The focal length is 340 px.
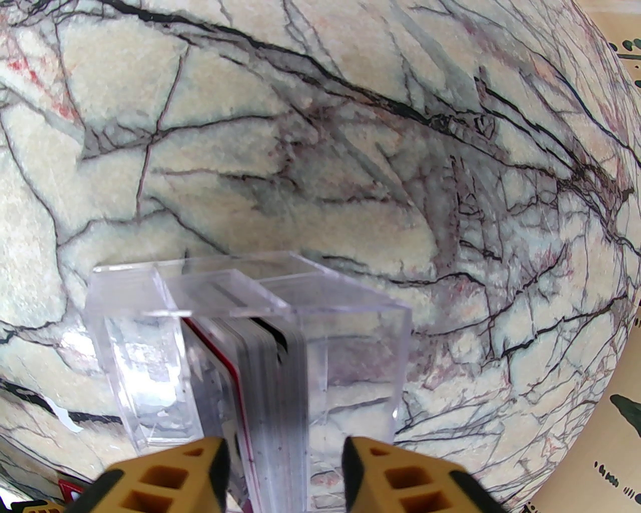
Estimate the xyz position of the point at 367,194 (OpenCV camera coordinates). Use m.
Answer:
(0.035, -0.029, 0.146)

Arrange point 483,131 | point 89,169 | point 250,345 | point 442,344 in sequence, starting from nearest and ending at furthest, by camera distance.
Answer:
point 250,345 < point 89,169 < point 483,131 < point 442,344

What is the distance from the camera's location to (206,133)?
12.9 cm

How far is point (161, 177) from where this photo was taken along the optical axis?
0.130 meters

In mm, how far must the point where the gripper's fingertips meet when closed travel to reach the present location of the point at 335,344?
71

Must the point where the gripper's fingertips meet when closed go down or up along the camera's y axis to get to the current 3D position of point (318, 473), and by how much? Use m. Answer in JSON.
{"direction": "down", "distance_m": 0.091}

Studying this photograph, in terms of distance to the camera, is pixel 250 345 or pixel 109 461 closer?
pixel 250 345

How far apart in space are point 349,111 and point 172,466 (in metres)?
0.145

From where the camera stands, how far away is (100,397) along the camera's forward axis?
0.149m

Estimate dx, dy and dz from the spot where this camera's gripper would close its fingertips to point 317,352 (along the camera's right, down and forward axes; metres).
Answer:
(0.011, -0.004, 0.068)

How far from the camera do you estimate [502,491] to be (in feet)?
0.855

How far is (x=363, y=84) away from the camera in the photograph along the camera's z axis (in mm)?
134

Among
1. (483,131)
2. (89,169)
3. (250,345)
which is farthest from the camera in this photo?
(483,131)

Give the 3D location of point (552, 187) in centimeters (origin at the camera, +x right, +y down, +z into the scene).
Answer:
(17.5, -4.8, 16.5)

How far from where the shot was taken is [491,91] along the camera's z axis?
0.470 feet

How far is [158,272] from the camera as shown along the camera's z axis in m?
0.139

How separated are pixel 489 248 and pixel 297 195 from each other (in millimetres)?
114

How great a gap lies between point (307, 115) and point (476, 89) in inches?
3.90

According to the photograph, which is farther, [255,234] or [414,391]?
[414,391]

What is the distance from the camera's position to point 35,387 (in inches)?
5.58

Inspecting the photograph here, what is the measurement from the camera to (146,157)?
12.7 centimetres

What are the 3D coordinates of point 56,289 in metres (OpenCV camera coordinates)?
(-0.113, 0.015, 0.133)

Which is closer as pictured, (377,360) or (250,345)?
(250,345)

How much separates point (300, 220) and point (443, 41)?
125 millimetres

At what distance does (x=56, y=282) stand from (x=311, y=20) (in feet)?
0.560

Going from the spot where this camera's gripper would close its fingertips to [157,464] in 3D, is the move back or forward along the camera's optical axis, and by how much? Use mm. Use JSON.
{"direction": "back", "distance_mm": 25}

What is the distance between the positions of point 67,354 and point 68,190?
8.5 centimetres
